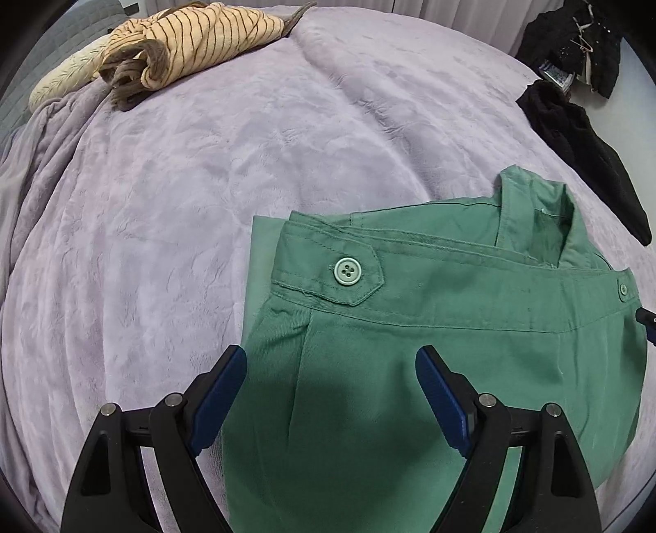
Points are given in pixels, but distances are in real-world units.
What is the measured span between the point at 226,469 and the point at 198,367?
0.072 metres

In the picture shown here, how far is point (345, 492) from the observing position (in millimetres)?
106

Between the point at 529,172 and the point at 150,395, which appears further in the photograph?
the point at 529,172

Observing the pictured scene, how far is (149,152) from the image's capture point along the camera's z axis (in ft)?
0.735

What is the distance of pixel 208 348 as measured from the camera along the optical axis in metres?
0.156

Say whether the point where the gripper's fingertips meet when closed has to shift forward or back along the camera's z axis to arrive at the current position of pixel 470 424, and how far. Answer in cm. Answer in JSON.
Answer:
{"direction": "back", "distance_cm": 6.8}

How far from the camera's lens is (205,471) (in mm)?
122

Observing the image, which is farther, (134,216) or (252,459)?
(134,216)

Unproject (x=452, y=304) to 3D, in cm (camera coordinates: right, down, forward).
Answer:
(7.6, 1.6, 14.4)

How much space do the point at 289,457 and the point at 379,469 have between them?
0.051 metres

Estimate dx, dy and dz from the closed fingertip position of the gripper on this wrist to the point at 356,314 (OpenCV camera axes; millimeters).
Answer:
(15, -15, 10)

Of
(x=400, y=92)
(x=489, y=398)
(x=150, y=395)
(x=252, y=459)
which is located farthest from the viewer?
(x=400, y=92)

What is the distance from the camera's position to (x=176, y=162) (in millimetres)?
215

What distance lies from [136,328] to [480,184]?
1.090 feet

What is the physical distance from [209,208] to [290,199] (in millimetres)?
74

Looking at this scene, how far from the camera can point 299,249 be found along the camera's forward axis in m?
0.147

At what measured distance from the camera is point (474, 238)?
173 millimetres

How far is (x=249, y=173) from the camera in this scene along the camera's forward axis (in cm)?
19.7

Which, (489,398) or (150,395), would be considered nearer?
(489,398)

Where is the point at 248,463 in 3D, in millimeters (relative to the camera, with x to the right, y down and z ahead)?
(-47, 107, 111)

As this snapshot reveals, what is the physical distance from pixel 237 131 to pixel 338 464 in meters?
0.300

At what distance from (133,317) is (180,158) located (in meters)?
0.174

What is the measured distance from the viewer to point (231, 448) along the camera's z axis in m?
0.114

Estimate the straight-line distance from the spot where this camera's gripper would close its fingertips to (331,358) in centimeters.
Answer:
0.9

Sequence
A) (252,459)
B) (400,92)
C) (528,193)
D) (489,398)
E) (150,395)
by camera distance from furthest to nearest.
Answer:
(400,92)
(528,193)
(150,395)
(252,459)
(489,398)

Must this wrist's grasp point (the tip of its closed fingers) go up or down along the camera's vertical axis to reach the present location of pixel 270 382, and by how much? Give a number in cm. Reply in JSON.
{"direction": "down", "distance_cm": 2.2}

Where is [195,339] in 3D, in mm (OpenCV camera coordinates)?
(-95, 43, 157)
